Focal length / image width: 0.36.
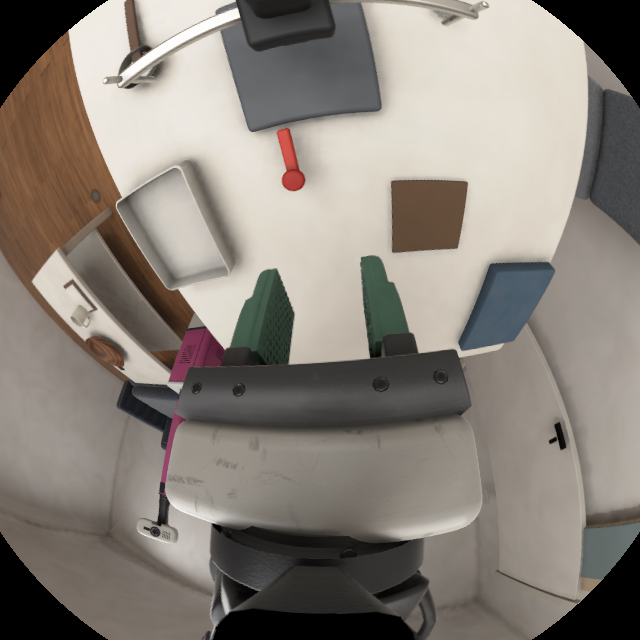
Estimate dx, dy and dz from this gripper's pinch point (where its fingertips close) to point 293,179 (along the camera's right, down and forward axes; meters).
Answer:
(-0.026, -0.109, 0.052)

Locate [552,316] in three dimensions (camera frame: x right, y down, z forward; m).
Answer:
(1.238, -0.019, 0.787)

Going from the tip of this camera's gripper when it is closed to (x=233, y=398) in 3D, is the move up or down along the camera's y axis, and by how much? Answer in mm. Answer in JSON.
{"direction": "down", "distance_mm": 43}

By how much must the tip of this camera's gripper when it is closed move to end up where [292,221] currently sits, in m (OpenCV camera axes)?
(-0.035, -0.100, 0.130)

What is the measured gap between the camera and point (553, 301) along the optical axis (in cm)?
76.9

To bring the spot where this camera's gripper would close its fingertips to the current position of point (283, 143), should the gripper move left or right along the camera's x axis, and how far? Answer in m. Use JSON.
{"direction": "left", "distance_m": 0.035}

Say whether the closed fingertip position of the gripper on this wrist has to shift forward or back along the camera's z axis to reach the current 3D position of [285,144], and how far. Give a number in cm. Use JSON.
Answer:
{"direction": "forward", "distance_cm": 3.5}

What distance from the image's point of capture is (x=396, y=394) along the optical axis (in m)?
0.058

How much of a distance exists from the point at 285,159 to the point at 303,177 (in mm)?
26

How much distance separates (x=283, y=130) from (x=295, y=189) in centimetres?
5.9

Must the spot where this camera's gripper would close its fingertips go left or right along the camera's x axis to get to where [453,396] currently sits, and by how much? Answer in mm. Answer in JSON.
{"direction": "right", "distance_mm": 34}

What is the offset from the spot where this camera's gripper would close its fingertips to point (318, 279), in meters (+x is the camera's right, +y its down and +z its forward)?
(-0.004, -0.040, 0.200)

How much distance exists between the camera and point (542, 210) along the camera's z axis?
0.205 meters

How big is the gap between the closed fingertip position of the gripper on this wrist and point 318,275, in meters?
0.200

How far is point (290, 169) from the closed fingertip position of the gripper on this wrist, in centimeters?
13.2

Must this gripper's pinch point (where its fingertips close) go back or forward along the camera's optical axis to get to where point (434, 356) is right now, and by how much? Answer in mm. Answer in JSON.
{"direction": "back", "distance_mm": 67}

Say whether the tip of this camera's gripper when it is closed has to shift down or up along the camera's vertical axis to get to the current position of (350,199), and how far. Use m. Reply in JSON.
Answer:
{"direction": "up", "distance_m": 0.119}

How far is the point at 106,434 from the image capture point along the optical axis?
83.85 inches

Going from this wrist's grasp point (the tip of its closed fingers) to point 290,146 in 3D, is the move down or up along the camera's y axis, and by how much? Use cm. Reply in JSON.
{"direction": "up", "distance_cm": 13.8}
